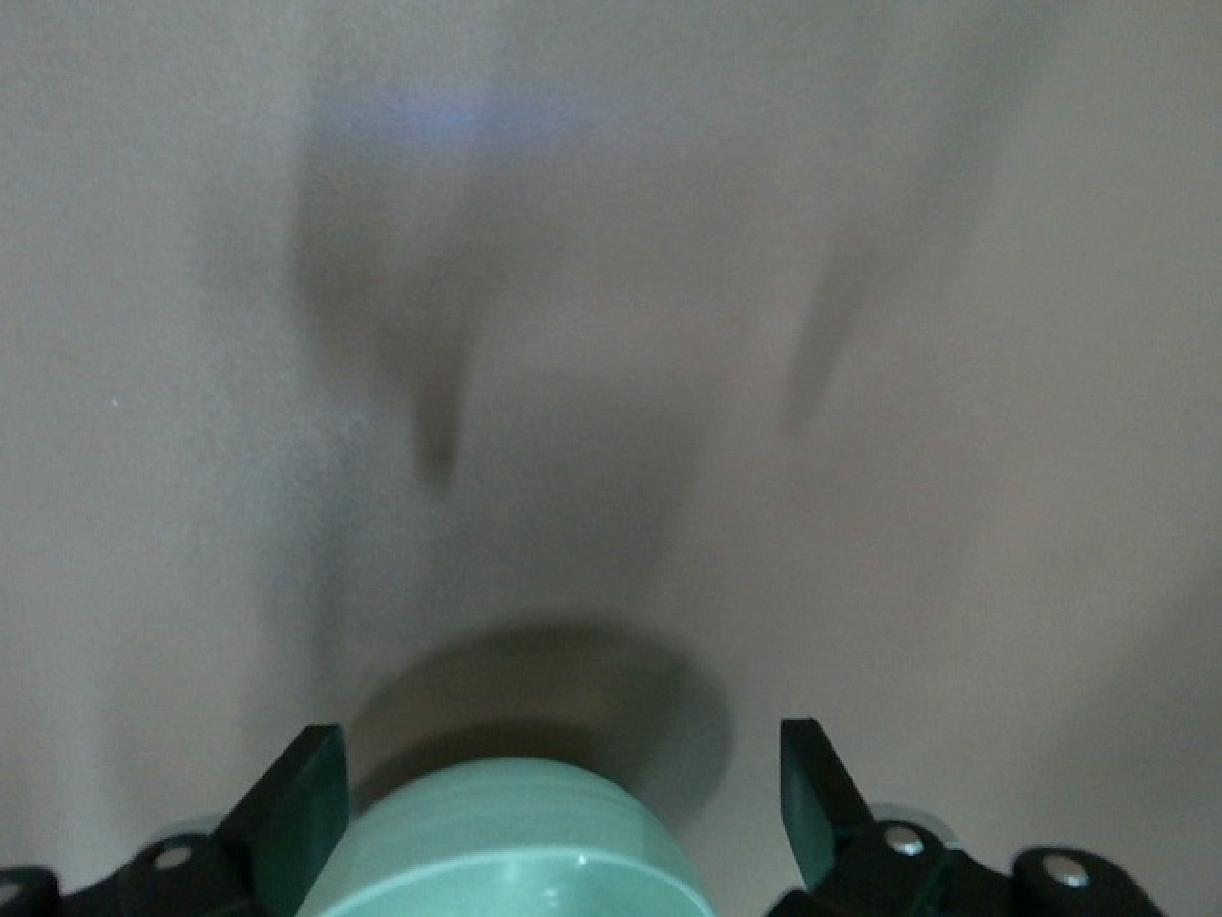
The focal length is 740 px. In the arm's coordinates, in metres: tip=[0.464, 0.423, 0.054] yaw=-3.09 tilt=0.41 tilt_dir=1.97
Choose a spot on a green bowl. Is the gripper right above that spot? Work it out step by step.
Green bowl: at (506, 851)
Spot straight below the gripper: (547, 577)
Offset right in the picture: about -0.018 m
Offset up in the picture: about -0.048 m
Picture right, in the arm's axes = (cos(yaw), sin(yaw)) = (cos(-3.09), sin(-3.09)) = (-0.999, -0.052)
Picture up, in the arm's axes = (-sin(yaw), cos(yaw)) = (0.052, -0.999)
Move = offset right * picture right + offset up * picture up = -0.018 * (-0.999, -0.052) + (-0.048) * (0.052, -0.999) = (0.015, 0.049) m
Target = tip + move = (0.464, 0.423) + (0.015, 0.049) = (0.479, 0.472) m
Length of the move = sqrt(0.015^2 + 0.049^2) = 0.051 m
Lined up (within 0.02 m)? 0.051 >= 0.02, so no
